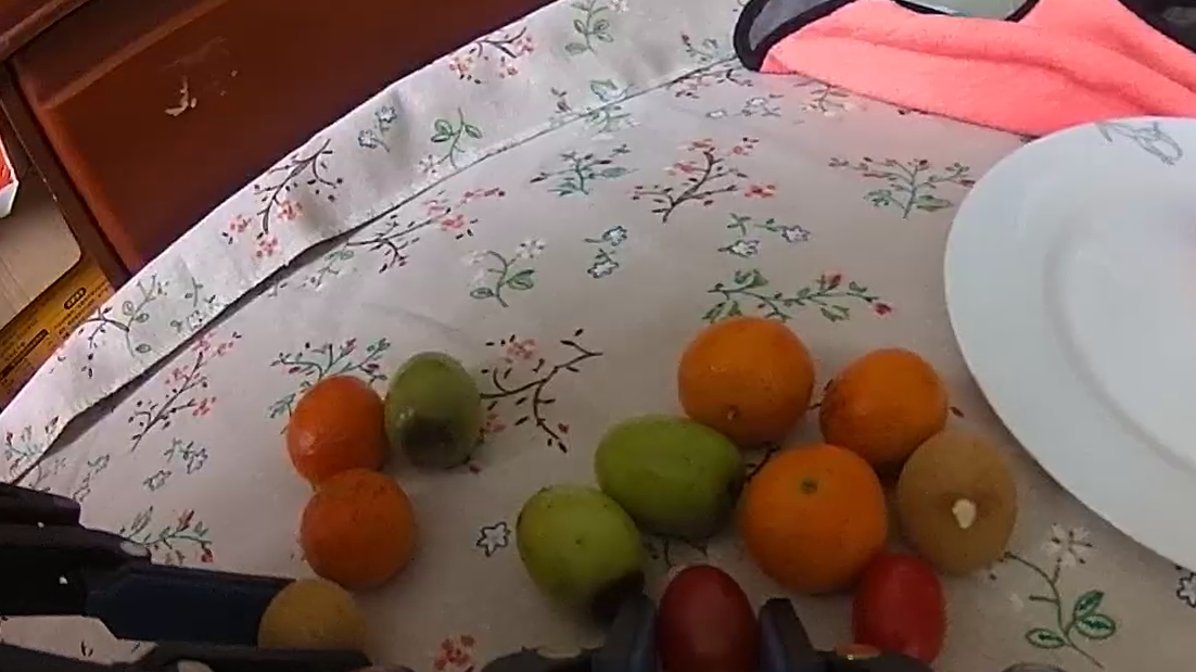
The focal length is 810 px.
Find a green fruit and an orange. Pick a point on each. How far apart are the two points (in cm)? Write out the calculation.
Green fruit: pixel (673, 472), depth: about 17.9 cm
Orange: pixel (812, 517), depth: about 16.6 cm
Offset in the image plane: about 3.0 cm
Depth offset = 17.9 - 16.6 = 1.3 cm
Straight-line distance = sqrt(offset in the image plane^2 + depth offset^2) = sqrt(3.0^2 + 1.3^2) = 3.3 cm
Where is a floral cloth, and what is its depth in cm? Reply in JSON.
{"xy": [583, 188], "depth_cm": 30.1}
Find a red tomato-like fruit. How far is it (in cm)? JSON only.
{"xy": [710, 634], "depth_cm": 13.7}
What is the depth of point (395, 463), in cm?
22.2
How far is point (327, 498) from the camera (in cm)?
18.9
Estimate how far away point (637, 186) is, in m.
0.298
